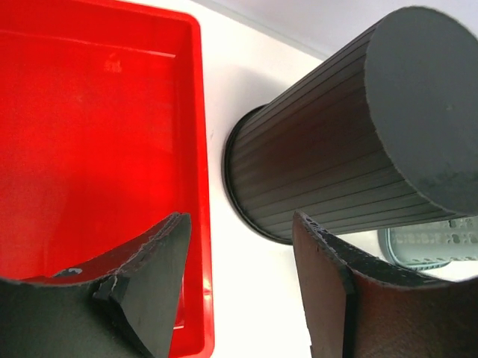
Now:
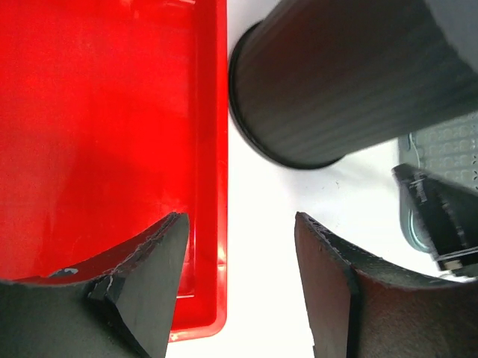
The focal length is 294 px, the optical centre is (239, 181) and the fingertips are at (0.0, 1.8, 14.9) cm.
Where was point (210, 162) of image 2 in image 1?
[193, 197]
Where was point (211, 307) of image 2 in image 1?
[199, 336]
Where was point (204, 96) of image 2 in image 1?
[185, 137]
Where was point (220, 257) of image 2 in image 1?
[206, 287]
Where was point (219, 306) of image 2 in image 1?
[206, 333]
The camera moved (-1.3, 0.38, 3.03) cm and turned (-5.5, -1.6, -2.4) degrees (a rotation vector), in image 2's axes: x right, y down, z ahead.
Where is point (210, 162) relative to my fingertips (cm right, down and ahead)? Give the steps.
Same point in image 1: (193, 197)
Lens distortion: small
With the camera's turn undone = (193, 197) rotated by (5.5, 1.6, 2.4) degrees = (201, 167)
Shift in x = 201 − 210 = -9 px, too small to triangulate
Estimated depth ≈ 33.5 cm
Right of the camera = (x − centre x) × depth ÷ focal length = (210 − 239) × 33.5 ÷ 294 = -3.3 cm
Down from the camera = (y − centre y) × depth ÷ focal length = (162 − 181) × 33.5 ÷ 294 = -2.2 cm
Offset = (right, down, depth) − fingertips = (-3.3, -2.2, 33.5) − (0.0, 1.8, 14.9) = (-3.3, -4.0, 18.6) cm
Would closing now pinch that exact spot? no
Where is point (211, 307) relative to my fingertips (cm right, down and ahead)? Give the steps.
Same point in image 1: (199, 336)
Lens distortion: small
With the camera's turn undone = (199, 336) rotated by (5.5, 1.6, 2.4) degrees = (203, 300)
Shift in x = 203 − 211 = -8 px, too small to triangulate
Estimated depth ≈ 31.4 cm
Right of the camera = (x − centre x) × depth ÷ focal length = (211 − 239) × 31.4 ÷ 294 = -3.0 cm
Down from the camera = (y − centre y) × depth ÷ focal length = (307 − 181) × 31.4 ÷ 294 = 13.5 cm
Offset = (right, down, depth) − fingertips = (-3.0, 13.5, 31.4) − (0.0, 1.8, 14.9) = (-3.0, 11.7, 16.5) cm
Would closing now pinch that exact spot? no
